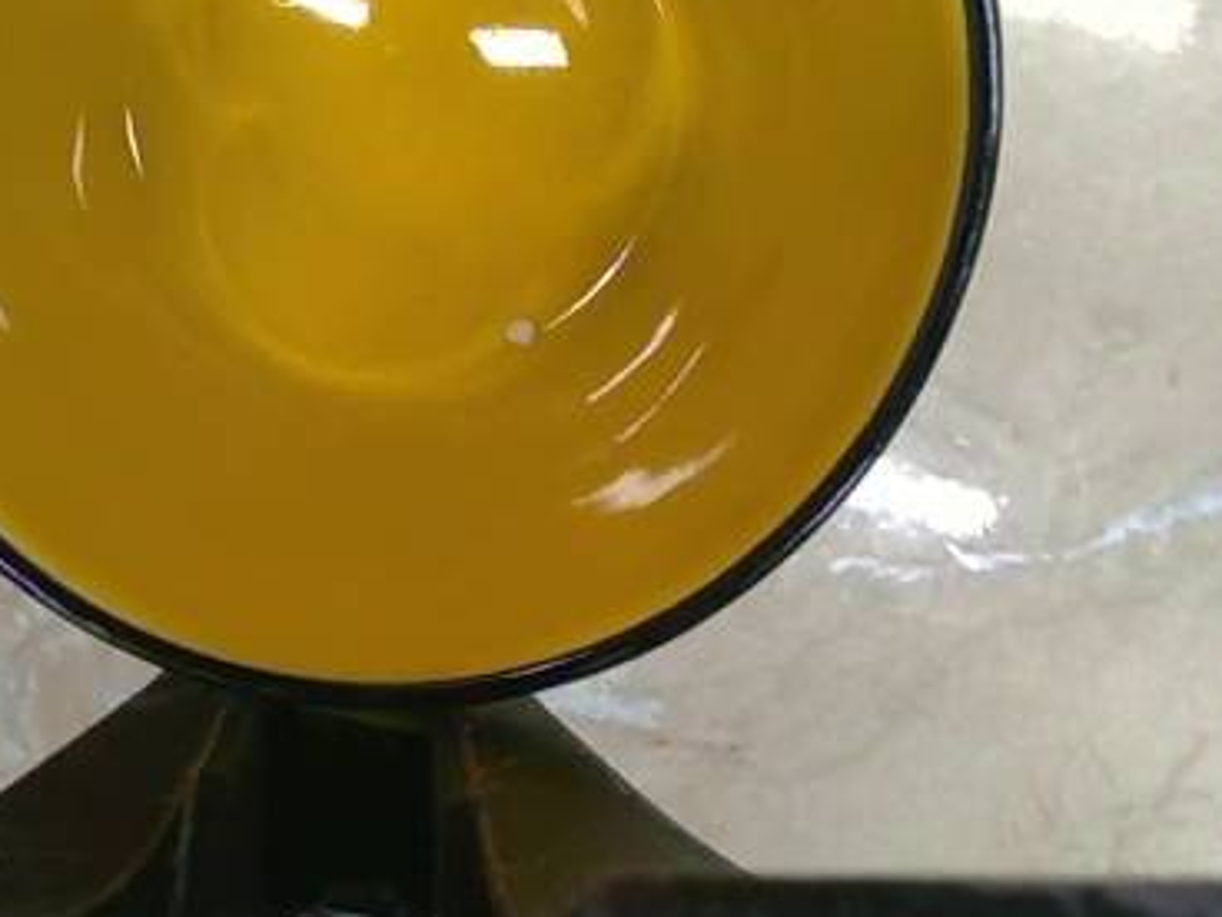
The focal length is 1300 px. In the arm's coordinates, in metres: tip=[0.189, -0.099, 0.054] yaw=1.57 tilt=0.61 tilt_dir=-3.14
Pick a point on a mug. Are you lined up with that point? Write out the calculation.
Mug: pixel (380, 71)
Where the gripper would land if lowered straight down: (361, 619)
Gap right in the picture: about 0.002 m
Gap up in the picture: about 0.061 m
Picture right, in the arm's axes = (cos(yaw), sin(yaw)) = (cos(1.57), sin(1.57)) = (0.001, 1.000)
Picture up, in the arm's axes = (-sin(yaw), cos(yaw)) = (-1.000, 0.001)
Move = gap right * picture right + gap up * picture up = 0.002 * (0.001, 1.000) + 0.061 * (-1.000, 0.001) = (-0.061, 0.002) m
New position = tip + move = (0.189, -0.099) + (-0.061, 0.002) = (0.128, -0.097) m
Distance to move = sqrt((-0.061)^2 + 0.002^2) = 0.061 m
Lined up (within 0.02 m)? 0.061 >= 0.02, so no
